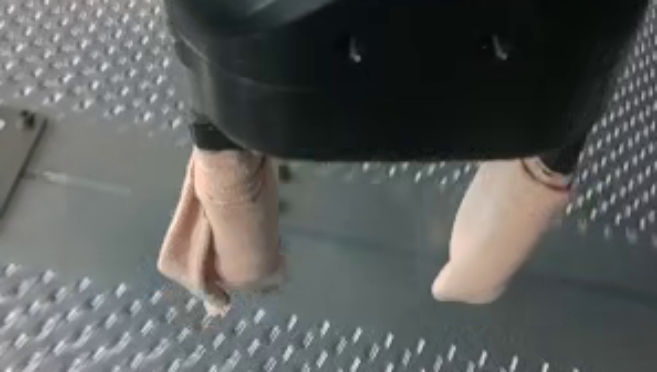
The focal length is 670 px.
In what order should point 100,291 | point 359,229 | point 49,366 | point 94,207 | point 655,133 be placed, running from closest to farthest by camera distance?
point 49,366 → point 100,291 → point 94,207 → point 359,229 → point 655,133

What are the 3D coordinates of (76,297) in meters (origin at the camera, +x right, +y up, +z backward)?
(-0.140, -0.062, -0.372)

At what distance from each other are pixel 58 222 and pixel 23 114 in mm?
88

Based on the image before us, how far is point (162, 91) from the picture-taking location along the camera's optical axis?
0.493 m

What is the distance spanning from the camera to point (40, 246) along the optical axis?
15.26 inches

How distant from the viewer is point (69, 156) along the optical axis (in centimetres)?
43.5

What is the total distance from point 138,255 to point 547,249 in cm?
28.0

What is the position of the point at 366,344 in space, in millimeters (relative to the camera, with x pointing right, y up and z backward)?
(22, -94, -393)

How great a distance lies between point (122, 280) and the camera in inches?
15.17

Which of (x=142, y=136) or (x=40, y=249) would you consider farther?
(x=142, y=136)

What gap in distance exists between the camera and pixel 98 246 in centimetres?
39.6

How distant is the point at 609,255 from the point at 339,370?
232 millimetres

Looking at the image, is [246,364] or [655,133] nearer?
[246,364]

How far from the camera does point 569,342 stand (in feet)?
1.401

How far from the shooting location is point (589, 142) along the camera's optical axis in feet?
1.858

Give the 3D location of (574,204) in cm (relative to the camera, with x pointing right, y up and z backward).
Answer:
(18.8, -1.5, -51.4)

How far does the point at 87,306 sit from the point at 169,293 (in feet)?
0.146

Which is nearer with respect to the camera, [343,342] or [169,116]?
[343,342]

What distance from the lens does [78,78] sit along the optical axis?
483 mm

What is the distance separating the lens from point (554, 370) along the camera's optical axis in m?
0.410

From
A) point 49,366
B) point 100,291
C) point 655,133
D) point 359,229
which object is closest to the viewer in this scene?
point 49,366

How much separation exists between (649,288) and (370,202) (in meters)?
0.206

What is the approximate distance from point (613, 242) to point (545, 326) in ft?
0.355
